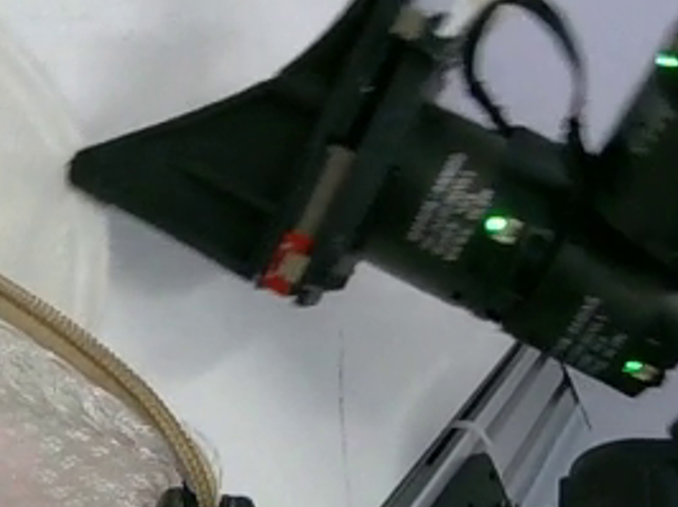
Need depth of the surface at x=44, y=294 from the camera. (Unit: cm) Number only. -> 34.6
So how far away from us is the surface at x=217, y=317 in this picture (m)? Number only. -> 0.426
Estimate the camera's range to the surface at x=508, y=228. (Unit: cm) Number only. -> 31.2
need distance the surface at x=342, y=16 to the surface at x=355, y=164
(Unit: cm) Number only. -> 5.0
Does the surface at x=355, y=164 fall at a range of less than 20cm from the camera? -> no
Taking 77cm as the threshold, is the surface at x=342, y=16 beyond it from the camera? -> no
